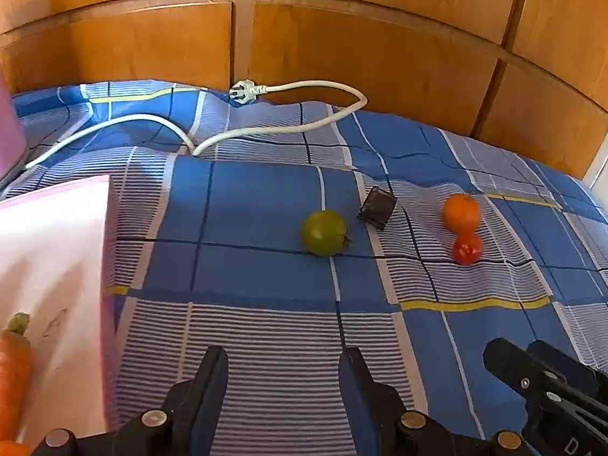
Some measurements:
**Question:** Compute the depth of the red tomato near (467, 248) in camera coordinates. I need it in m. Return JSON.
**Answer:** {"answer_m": 0.241}

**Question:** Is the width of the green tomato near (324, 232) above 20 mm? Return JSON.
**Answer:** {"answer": true}

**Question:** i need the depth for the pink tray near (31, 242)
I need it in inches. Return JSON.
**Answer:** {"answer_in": 8.2}

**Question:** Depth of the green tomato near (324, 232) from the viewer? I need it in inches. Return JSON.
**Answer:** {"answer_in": 8.9}

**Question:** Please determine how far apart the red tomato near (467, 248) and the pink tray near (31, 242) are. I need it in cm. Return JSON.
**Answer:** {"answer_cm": 35.2}

